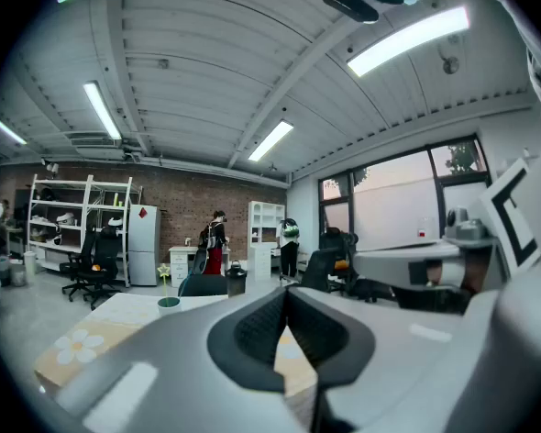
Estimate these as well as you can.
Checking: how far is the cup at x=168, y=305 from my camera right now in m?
0.38 metres
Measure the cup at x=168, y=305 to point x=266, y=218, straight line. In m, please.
3.40 metres
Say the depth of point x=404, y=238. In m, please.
1.76 metres
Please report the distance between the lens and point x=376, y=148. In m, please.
2.00 metres
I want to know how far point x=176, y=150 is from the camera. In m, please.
2.80 metres
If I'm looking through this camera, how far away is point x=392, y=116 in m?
1.42 metres
